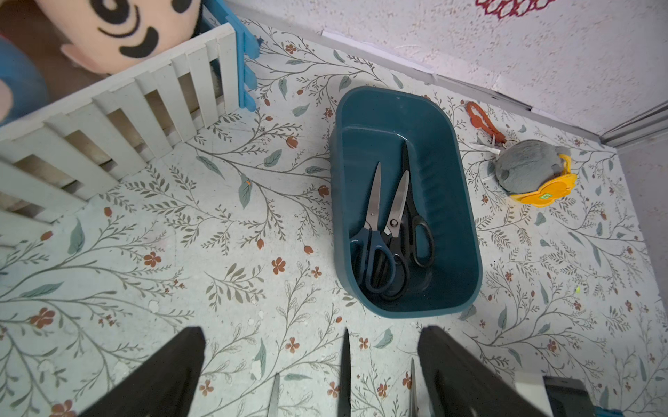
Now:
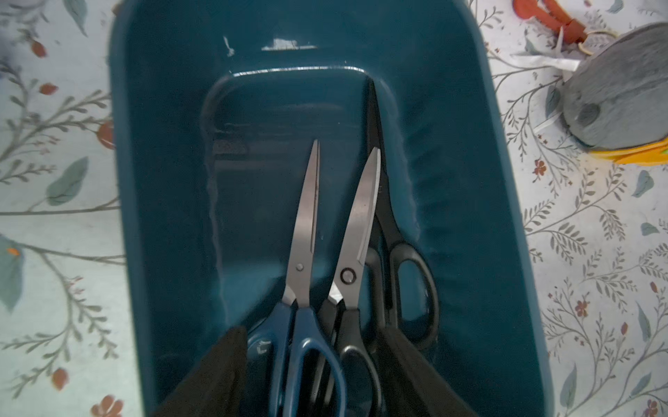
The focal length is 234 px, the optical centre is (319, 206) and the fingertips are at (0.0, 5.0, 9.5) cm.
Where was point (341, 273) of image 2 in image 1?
[390, 221]
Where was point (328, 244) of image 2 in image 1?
[384, 209]
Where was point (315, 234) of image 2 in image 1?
[379, 204]
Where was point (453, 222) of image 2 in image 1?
[442, 218]
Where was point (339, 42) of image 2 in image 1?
[392, 122]
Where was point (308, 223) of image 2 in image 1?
[377, 197]
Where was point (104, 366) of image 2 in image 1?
[279, 243]
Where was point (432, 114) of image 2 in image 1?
[434, 159]
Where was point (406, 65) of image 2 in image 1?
[423, 137]
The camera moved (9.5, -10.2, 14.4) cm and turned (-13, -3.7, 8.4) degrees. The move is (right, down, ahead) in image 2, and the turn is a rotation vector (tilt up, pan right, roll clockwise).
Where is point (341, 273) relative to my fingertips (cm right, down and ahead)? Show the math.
Match in image 1: (390, 221)
Lens distortion: small
Without the rotation = (390, 221) rotated by (13, 3.7, -8.4) degrees = (406, 155)
Parallax in y = 155 − 273 = -118 px
Pixels from centre = 155 − 206 = -51 px
Depth = (focal length × move down − pixels from centre × move ahead) ÷ parallax = (234 × (-10.2) − (-51) × 14.4) ÷ (-118) = (-2386.8 − (-734.4)) ÷ (-118) = -1652.4 ÷ (-118) = 14.0 cm
Right of the camera ≈ 1.3 cm
Down from the camera ≈ 3.8 cm
Offset = (right, down, depth) − fingertips = (1.3, 3.8, 14.0) − (0.0, 5.0, 9.5) = (1.3, -1.2, 4.5) cm
If I closed now, would that point be between the fingertips? no
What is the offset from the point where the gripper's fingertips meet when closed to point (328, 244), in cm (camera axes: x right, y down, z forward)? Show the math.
Match in image 1: (384, 209)
Lens distortion: small
Without the rotation = (384, 209) rotated by (13, 3.7, -8.4) degrees = (398, 143)
Parallax in y = 143 − 244 = -101 px
Pixels from centre = 143 − 206 = -63 px
Depth = (focal length × move down − pixels from centre × move ahead) ÷ parallax = (234 × (-10.2) − (-63) × 14.4) ÷ (-101) = (-2386.8 − (-907.2)) ÷ (-101) = -1479.6 ÷ (-101) = 14.6 cm
Right of the camera ≈ 0.6 cm
Down from the camera ≈ 2.2 cm
Offset = (right, down, depth) − fingertips = (0.6, 2.2, 14.6) − (0.0, 5.0, 9.5) = (0.6, -2.8, 5.1) cm
If I closed now, would that point be between the fingertips? no
